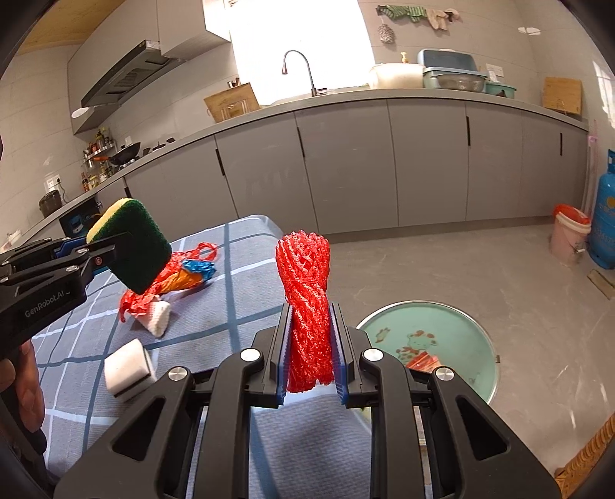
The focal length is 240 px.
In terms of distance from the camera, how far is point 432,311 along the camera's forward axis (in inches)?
12.96

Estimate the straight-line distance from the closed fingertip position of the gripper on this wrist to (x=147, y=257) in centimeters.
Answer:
13.2

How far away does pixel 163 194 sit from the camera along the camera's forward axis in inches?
49.11

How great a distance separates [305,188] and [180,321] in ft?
3.210

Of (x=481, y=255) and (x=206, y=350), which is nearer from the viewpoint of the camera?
(x=206, y=350)

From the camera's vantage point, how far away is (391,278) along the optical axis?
3.263 ft

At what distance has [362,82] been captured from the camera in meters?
1.246

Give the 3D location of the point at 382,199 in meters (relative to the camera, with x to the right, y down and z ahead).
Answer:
(0.367, -0.261, 1.118)

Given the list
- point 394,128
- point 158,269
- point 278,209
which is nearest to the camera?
point 158,269

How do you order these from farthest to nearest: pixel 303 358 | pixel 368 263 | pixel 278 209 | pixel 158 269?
pixel 278 209 → pixel 368 263 → pixel 158 269 → pixel 303 358

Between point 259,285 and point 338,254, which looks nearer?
point 259,285

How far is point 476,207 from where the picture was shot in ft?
3.416

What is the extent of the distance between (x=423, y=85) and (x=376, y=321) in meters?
1.118

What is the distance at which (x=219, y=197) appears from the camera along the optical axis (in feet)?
4.000

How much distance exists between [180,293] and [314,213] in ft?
3.148

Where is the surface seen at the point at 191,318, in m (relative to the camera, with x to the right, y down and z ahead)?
(-0.144, 0.081, 0.260)

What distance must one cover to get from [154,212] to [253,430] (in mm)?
1597

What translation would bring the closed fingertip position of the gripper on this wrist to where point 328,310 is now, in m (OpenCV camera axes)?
(0.009, -0.007, -0.012)

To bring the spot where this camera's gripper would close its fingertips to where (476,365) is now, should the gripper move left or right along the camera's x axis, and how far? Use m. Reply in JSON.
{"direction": "right", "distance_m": 0.249}

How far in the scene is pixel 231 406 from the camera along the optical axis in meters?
0.050

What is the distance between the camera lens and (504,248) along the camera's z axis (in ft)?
3.070

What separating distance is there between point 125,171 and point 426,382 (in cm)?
178.5

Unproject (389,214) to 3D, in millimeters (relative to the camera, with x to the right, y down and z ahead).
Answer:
(414, -194, 1154)

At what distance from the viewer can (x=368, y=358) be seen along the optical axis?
73 mm

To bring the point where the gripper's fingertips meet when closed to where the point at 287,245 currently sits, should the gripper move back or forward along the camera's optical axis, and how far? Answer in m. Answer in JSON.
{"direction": "forward", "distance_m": 0.035}

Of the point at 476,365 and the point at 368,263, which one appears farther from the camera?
the point at 368,263

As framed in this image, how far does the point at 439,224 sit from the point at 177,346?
50.41 inches
